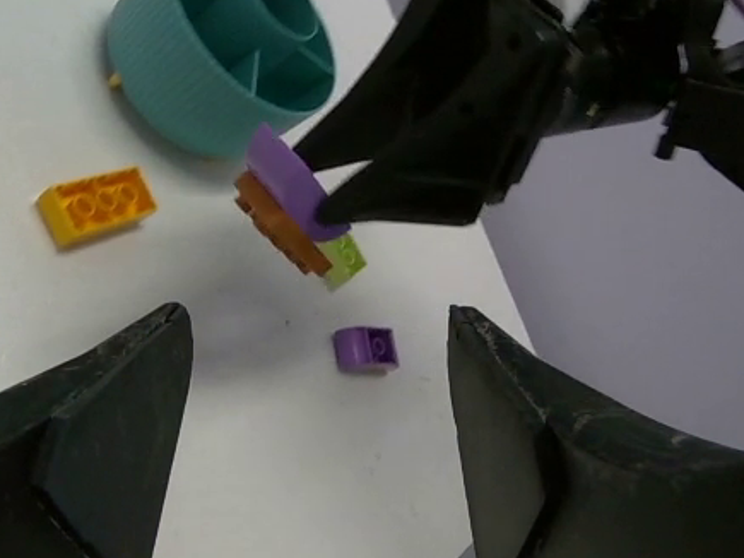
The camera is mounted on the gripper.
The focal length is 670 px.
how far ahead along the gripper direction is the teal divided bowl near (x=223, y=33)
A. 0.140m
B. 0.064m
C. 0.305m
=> C
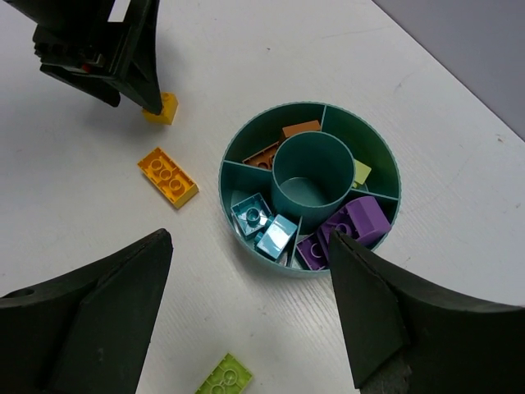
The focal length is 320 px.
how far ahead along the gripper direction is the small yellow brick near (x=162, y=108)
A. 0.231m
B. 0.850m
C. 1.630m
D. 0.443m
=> A
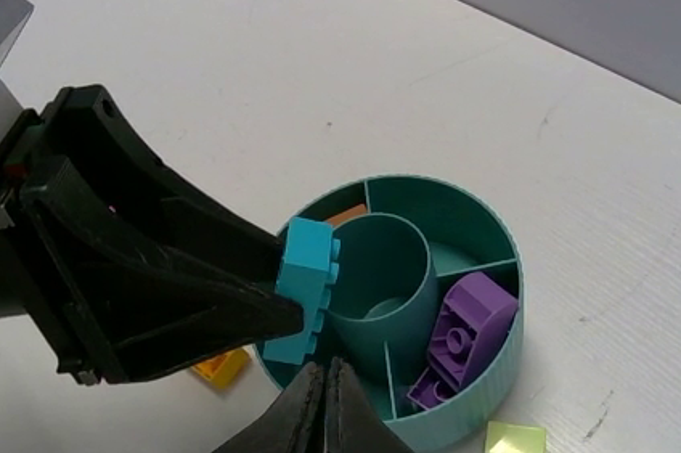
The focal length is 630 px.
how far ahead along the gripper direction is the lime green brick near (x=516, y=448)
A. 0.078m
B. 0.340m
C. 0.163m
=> A
